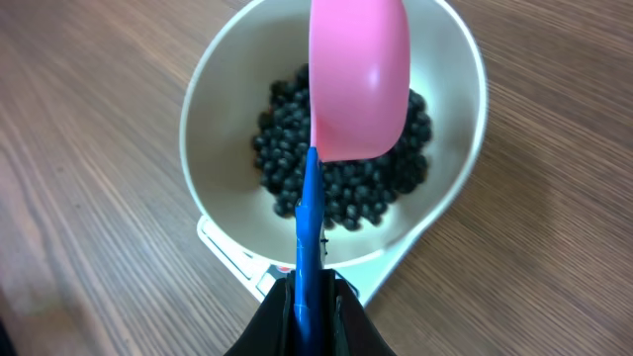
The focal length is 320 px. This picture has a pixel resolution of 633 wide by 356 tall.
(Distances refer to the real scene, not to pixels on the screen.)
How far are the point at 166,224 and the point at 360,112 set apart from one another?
272 millimetres

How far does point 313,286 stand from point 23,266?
18.45 inches

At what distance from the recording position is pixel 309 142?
0.217 meters

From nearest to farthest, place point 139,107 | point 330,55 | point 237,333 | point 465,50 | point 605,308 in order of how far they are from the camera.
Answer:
point 330,55, point 465,50, point 605,308, point 237,333, point 139,107

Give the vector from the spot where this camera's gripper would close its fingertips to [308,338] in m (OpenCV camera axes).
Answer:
(-0.001, 0.001, -0.024)

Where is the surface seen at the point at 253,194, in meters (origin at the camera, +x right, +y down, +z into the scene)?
(-0.041, 0.012, 0.224)

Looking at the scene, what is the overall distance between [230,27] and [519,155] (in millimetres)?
213

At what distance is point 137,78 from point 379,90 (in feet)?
1.182

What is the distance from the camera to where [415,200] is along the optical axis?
0.629ft

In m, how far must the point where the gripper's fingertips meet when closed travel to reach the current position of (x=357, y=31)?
0.084

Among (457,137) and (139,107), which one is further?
(139,107)

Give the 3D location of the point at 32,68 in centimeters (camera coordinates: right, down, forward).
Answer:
(-40.0, -15.5, 45.3)

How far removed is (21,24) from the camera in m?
0.485

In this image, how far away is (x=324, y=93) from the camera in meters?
0.108

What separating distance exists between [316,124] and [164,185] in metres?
0.264

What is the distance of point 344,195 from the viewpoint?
208mm

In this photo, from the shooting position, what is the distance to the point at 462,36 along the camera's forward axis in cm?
14.9

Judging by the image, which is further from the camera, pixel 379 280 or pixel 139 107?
pixel 139 107

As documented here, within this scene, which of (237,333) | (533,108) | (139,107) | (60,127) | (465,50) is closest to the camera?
(465,50)

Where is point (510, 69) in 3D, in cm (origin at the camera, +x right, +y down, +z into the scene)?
(14.7, -8.0, 23.7)

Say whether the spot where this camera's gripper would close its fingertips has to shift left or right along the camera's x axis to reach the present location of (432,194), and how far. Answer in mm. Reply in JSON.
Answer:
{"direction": "right", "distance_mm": 65}

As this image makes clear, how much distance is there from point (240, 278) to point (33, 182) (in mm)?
338

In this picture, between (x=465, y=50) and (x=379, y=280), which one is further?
(x=379, y=280)

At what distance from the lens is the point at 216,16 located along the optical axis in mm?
350

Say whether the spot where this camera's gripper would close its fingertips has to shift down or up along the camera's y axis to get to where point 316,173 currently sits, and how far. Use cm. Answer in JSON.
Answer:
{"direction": "up", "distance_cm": 3.6}

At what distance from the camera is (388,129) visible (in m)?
0.114

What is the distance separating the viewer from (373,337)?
2.42 inches
